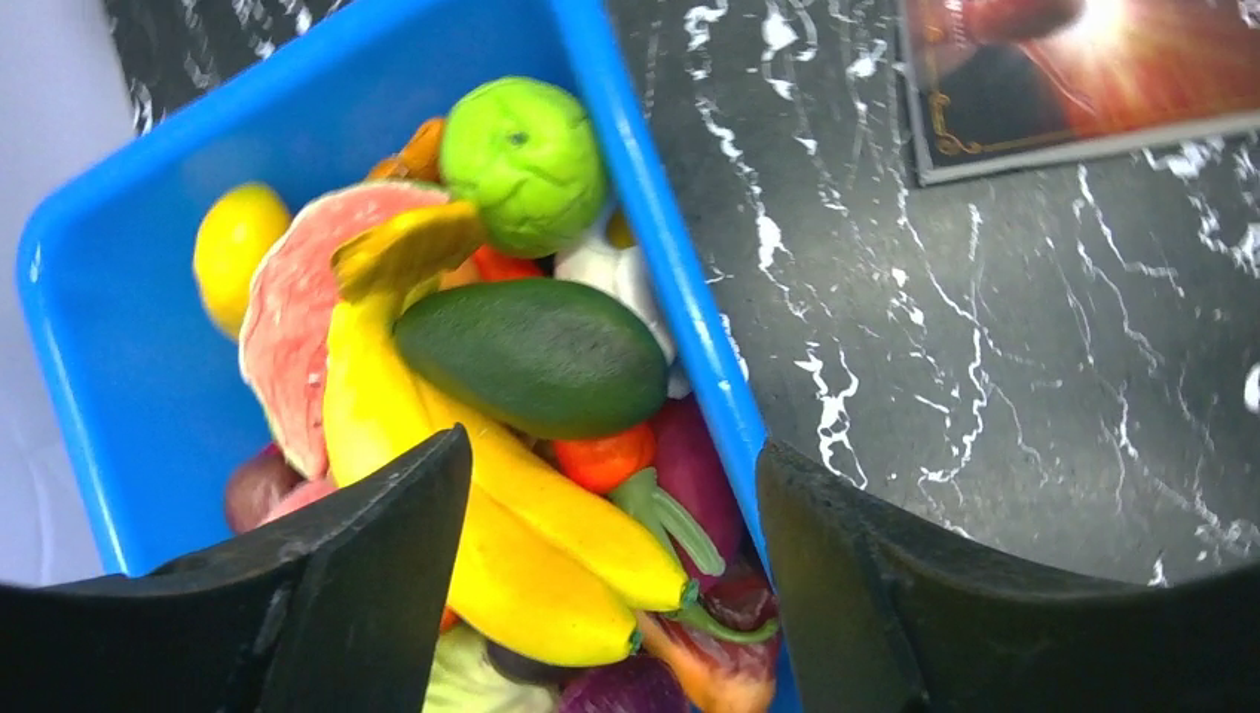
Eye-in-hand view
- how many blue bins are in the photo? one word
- one
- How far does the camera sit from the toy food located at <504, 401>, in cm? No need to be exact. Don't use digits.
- Twenty-two centimetres.
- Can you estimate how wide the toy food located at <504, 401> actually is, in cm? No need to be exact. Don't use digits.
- Six centimetres.
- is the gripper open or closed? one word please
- open
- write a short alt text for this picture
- a robot gripper hovers over a blue bin of toy fruits and vegetables on a dark marbled surface.
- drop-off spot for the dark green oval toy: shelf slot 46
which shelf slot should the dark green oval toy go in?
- shelf slot 46
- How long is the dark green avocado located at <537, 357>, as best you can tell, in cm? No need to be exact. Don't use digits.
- Nine centimetres.
